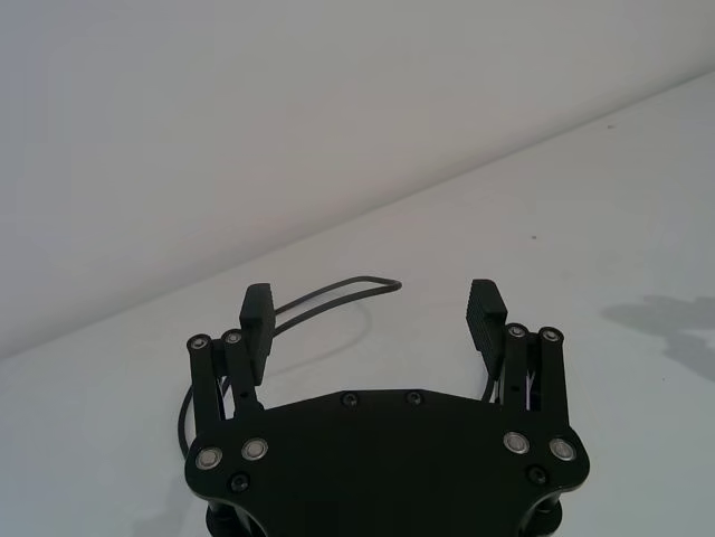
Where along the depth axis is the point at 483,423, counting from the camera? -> Depth: 4.5 inches.
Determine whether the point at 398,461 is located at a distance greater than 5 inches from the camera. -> No.
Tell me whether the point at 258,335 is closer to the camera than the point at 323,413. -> No.
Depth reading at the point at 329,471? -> Around 4.2 inches.
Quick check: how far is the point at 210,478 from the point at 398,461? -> About 1.8 inches.
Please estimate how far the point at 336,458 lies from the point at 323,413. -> It comes to 0.5 inches.
